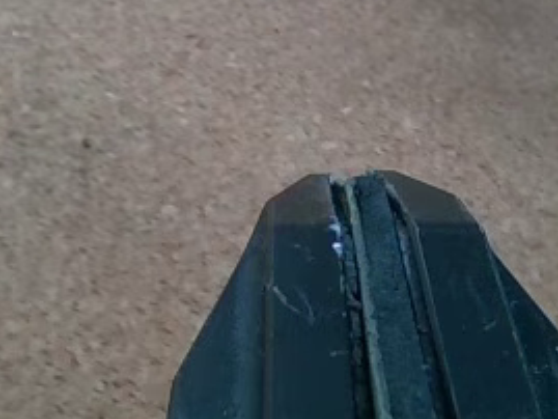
Input: Any idea how far pixel (465, 305) is from pixel (247, 81) in mm? No need to be exact. Reply in plain English.
Output: Roughly 146 mm in a straight line.
Input: What is the depth value of pixel (473, 38) in mm? No need to be exact. Reply in plain English.
Output: Maybe 235 mm.
Input: Find the distance between pixel (335, 361) and the camera. Give it in mm. No need to be exact. Reply in plain English.
Output: Estimated at 63 mm.
